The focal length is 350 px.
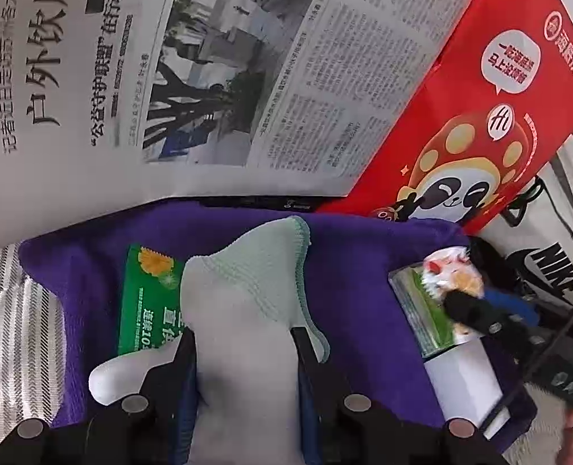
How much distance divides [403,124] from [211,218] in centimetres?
14.0

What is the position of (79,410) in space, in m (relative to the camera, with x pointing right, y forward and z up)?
(-0.081, 0.108, -0.071)

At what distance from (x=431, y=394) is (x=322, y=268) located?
131mm

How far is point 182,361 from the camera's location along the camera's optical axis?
9.3 cm

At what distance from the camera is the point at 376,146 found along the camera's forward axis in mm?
227

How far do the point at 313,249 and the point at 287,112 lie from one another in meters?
0.10

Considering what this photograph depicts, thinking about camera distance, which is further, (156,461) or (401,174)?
(401,174)

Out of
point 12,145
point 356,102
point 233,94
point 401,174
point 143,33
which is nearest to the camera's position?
point 12,145

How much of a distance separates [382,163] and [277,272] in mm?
145

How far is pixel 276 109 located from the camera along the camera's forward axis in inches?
6.95

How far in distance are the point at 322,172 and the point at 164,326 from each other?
0.14m

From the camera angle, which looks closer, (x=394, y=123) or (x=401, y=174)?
(x=394, y=123)

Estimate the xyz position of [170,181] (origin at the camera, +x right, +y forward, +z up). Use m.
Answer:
(-0.060, 0.175, 0.027)

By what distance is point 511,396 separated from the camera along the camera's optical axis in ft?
0.74

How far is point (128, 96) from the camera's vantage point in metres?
0.13

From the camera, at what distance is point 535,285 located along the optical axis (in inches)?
14.02

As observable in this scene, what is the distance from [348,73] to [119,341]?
0.18 meters

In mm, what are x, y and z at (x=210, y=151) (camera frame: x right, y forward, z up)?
(-39, 176, 43)

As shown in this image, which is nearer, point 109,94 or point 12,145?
point 12,145

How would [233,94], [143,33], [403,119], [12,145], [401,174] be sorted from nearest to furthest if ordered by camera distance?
[12,145] < [143,33] < [233,94] < [403,119] < [401,174]

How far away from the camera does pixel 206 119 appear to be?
0.535 ft

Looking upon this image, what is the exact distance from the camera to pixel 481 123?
23.3 centimetres

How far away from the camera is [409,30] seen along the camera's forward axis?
162mm
